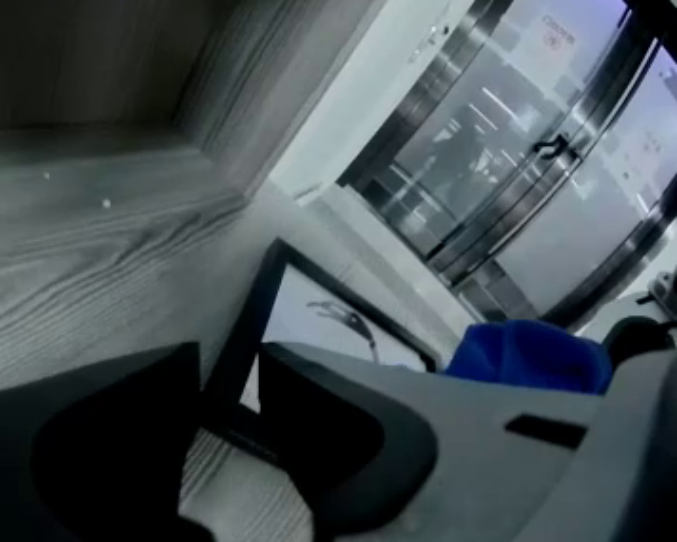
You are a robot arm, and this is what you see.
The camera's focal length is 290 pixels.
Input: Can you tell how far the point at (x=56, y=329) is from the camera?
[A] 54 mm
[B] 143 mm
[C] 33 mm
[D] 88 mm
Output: [D]
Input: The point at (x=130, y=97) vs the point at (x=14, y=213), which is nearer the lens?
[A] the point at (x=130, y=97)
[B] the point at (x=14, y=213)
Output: [B]
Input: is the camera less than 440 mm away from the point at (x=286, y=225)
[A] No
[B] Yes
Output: [B]
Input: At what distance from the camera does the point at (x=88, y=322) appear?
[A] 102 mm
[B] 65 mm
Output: [A]
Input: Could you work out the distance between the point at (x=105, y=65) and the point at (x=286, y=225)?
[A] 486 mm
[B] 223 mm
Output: [B]
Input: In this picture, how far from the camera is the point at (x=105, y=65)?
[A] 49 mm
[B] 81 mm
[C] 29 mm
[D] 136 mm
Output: [D]
